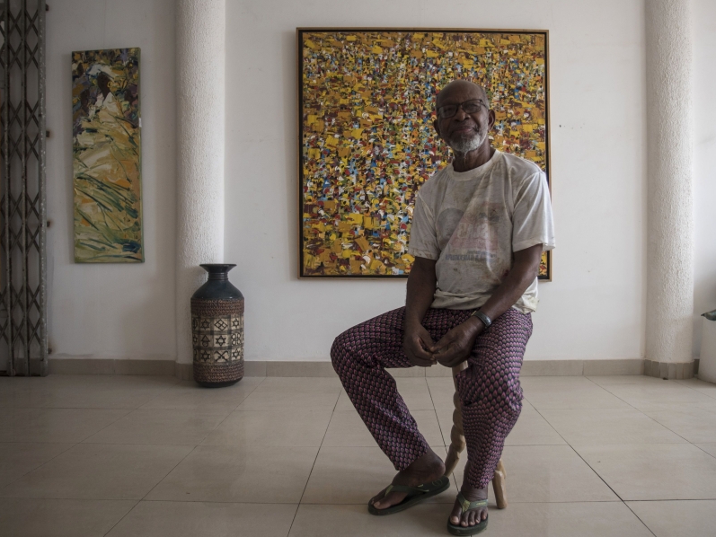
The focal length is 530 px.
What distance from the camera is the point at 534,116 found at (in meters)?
3.82

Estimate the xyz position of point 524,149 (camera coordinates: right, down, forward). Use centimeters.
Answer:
(121, -87, 382)

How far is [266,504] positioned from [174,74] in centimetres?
327

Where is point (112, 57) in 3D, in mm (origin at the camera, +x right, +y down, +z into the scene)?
(-1803, -1556, 4057)

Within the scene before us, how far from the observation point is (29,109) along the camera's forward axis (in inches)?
161

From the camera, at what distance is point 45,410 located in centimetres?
318

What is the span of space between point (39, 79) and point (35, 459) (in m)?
2.93

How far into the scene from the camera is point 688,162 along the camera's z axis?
3679mm

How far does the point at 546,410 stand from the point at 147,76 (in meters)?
3.61

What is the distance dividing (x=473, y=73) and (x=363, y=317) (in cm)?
196

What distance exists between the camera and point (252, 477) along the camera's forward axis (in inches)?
84.7

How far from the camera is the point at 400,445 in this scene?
1.86 meters

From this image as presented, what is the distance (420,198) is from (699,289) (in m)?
2.83

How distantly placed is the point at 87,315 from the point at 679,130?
4.55 metres

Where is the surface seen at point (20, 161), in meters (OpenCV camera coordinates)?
(-2.51, -0.80, 4.15)

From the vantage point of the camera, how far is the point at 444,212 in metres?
2.05

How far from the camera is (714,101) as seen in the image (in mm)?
3780

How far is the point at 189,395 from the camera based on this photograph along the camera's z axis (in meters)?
3.51
